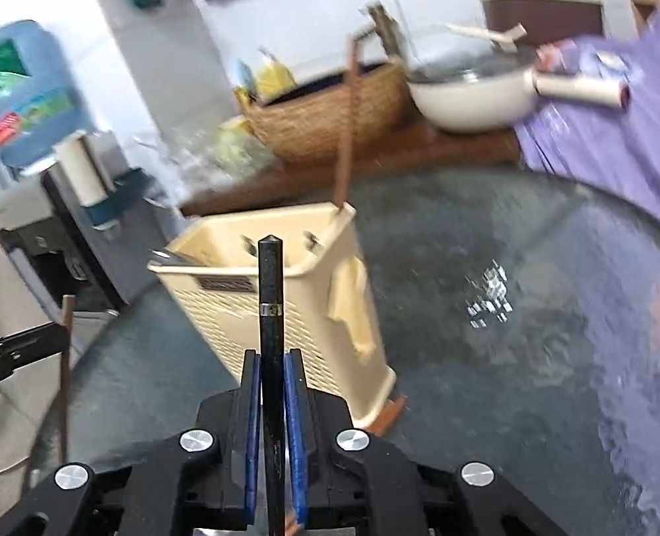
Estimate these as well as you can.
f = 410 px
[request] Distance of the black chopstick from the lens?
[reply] 115 mm
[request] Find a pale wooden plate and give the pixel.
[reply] not in the image
